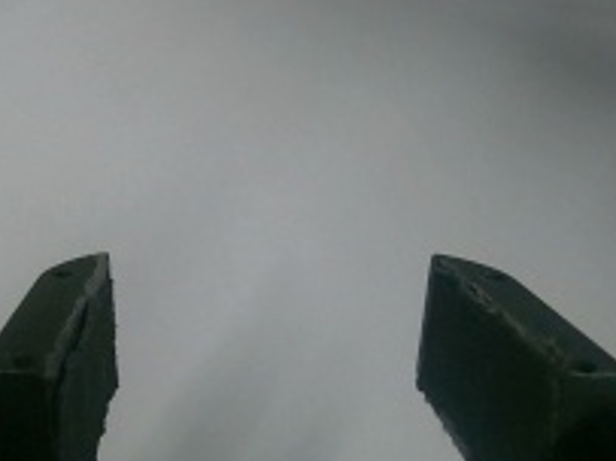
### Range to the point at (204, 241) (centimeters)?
approx. 22.6 cm

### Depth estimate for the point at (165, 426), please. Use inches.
approx. 7.2 in

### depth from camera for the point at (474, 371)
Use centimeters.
approx. 9.2 cm

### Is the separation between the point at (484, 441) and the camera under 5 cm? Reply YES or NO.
NO

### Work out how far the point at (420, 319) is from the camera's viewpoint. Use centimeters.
approx. 22.8 cm

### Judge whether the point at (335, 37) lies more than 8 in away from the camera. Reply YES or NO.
YES

